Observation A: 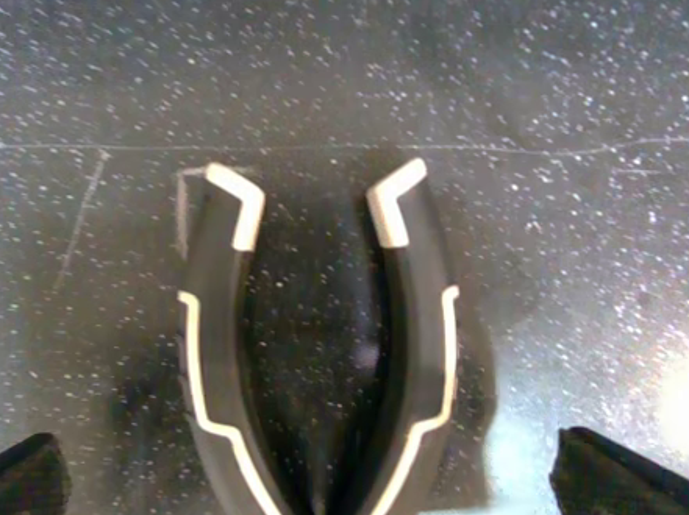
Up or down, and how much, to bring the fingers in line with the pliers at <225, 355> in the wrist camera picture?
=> 18 mm up
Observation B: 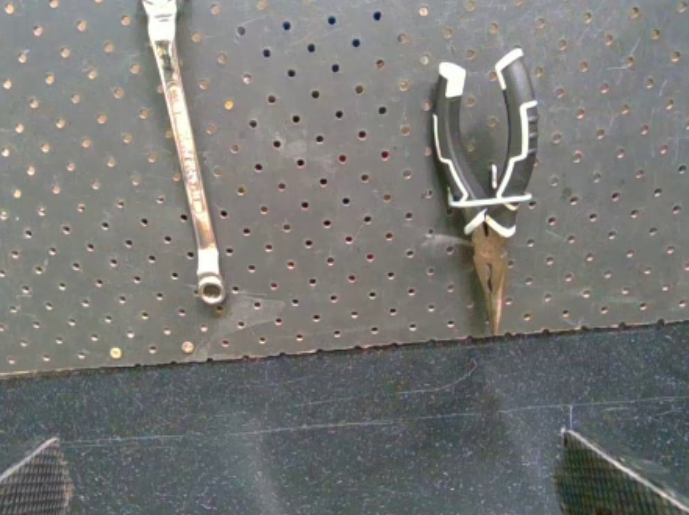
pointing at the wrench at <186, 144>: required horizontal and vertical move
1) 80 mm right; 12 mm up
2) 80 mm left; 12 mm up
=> 2
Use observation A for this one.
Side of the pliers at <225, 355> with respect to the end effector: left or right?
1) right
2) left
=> 2
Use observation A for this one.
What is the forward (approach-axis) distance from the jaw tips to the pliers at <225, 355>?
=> 10 mm
